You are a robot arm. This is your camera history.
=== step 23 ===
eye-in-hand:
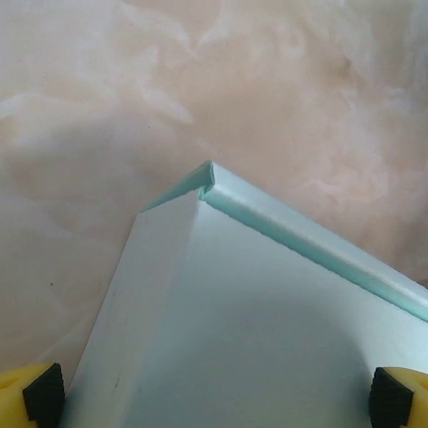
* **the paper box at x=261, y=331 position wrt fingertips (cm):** 0.9 to the right, 2.1 up, 0.5 back
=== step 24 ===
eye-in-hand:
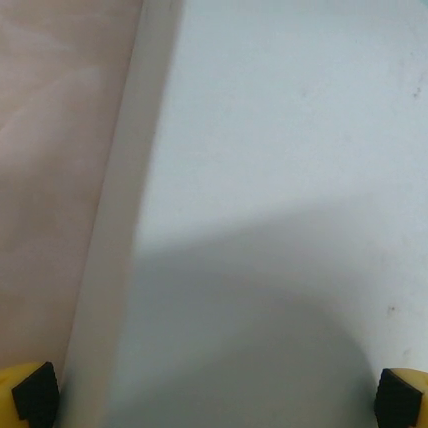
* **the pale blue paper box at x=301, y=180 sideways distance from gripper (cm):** 1.9 to the right
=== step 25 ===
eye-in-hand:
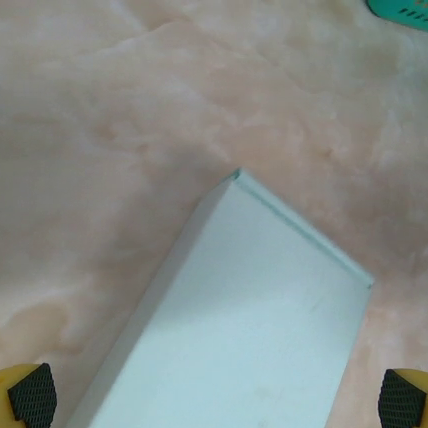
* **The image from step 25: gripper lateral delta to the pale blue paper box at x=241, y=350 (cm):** 1.1 to the right
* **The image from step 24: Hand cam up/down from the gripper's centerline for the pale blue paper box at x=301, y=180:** up
